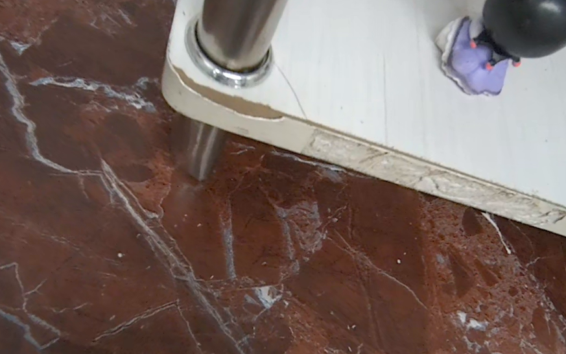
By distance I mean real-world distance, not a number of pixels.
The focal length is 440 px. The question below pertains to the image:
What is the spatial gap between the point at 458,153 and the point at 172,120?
124mm

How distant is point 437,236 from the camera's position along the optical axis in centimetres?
24.7

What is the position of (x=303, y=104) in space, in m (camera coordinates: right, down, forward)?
(0.006, -0.022, 0.160)

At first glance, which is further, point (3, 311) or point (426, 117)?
point (426, 117)

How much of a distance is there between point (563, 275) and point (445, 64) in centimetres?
15.8

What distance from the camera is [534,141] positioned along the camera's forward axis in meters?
0.204

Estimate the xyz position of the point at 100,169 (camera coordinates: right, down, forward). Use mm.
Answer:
(-81, -3, 189)

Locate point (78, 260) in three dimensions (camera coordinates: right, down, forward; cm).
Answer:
(-8.2, 3.1, 16.6)

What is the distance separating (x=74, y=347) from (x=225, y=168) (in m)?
0.102

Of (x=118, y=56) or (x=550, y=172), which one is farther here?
(x=118, y=56)

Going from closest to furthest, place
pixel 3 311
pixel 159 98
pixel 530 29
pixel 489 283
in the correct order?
pixel 3 311, pixel 530 29, pixel 159 98, pixel 489 283

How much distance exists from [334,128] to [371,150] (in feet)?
0.056

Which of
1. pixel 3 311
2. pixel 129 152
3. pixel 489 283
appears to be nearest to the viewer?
pixel 3 311

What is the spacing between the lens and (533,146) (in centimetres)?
20.2

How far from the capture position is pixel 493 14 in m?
0.181

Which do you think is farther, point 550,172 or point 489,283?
point 489,283

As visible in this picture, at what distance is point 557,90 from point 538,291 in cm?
10.4

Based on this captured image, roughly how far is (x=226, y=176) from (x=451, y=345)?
0.137 meters

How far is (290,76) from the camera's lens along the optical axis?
16.4 centimetres

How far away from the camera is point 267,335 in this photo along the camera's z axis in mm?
181

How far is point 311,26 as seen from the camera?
18.2 cm

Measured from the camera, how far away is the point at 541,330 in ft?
0.801

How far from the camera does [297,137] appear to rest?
16.3 centimetres
